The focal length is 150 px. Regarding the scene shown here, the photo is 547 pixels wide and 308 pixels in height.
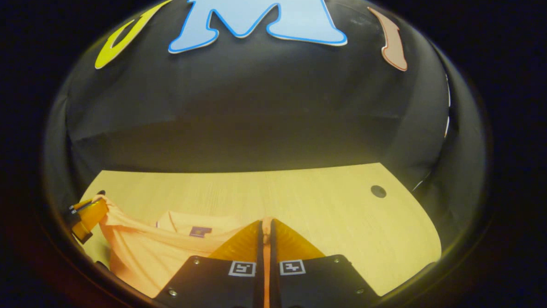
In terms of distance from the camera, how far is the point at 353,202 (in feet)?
0.966

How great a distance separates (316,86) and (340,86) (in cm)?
5.9

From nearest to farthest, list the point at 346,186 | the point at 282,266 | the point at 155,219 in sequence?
the point at 282,266 < the point at 155,219 < the point at 346,186

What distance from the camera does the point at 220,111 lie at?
0.271 metres

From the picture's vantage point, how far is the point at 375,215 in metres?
0.254

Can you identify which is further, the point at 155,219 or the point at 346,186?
the point at 346,186

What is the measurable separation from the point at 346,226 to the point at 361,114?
11.78 inches

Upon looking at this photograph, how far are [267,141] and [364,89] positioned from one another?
0.284 meters

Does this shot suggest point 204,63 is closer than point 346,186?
Yes

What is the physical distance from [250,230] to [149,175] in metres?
0.390

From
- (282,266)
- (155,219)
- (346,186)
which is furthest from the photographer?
(346,186)

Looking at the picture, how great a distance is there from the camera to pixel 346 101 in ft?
0.955

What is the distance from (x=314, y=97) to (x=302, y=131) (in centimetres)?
9.1

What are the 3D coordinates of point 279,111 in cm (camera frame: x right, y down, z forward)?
(1.3, -9.8, 29.0)

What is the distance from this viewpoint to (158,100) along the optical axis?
0.736 ft

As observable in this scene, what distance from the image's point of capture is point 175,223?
0.664ft

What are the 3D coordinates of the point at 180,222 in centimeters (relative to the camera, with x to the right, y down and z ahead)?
(-17.2, 14.4, 20.9)

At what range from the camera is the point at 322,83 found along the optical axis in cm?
26.1

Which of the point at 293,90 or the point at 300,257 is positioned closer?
the point at 300,257

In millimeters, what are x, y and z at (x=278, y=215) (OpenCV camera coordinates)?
(12, 134, 261)

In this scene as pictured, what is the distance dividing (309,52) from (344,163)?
356 mm

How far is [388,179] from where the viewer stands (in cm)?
37.0

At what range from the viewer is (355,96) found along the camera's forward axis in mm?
286
